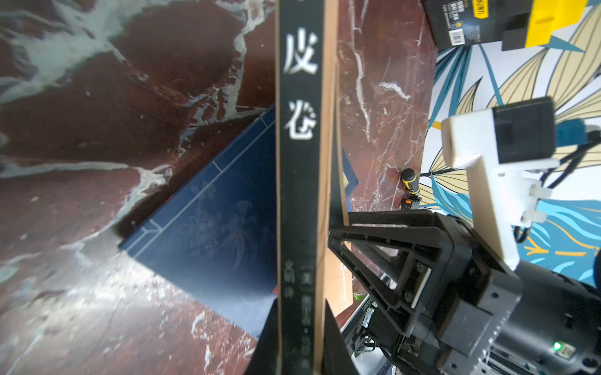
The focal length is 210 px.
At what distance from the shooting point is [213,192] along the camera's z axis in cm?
14.9

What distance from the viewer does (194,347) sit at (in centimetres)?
17.9

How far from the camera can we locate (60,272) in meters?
0.11

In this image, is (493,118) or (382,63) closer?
(493,118)

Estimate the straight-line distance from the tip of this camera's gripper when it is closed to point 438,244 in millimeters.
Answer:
86

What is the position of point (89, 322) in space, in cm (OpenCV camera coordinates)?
(-12.5, 7.5, 12.4)

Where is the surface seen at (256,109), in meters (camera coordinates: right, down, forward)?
(-0.035, -0.060, 0.173)

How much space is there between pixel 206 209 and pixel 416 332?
6.22 inches

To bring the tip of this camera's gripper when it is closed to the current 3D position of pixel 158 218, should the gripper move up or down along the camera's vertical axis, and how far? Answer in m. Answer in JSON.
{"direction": "up", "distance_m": 0.032}

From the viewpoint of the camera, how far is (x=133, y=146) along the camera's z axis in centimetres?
12.2

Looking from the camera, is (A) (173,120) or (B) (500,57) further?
(B) (500,57)

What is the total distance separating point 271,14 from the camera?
0.16m

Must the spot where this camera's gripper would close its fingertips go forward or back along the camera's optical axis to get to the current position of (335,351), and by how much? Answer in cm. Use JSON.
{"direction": "back", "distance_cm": 3.3}

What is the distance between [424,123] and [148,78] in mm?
518

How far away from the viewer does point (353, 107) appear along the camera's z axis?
266 millimetres

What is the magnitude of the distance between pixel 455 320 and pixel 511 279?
0.03 metres

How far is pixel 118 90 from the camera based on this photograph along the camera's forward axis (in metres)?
0.11

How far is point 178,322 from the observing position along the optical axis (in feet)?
0.54

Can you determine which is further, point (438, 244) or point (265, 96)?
point (265, 96)

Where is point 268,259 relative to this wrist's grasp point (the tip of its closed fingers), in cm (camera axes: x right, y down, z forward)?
(-2.8, 1.0, 9.1)

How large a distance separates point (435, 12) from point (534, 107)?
340 mm

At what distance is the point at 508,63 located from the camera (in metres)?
0.41

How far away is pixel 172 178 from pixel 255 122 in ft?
0.23

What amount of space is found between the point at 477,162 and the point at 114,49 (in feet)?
0.69

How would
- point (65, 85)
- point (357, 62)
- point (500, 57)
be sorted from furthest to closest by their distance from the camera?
point (500, 57)
point (357, 62)
point (65, 85)

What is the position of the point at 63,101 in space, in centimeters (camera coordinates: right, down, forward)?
(-11.2, -3.8, 9.9)

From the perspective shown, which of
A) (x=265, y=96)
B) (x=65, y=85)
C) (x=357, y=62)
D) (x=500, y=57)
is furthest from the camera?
(x=500, y=57)
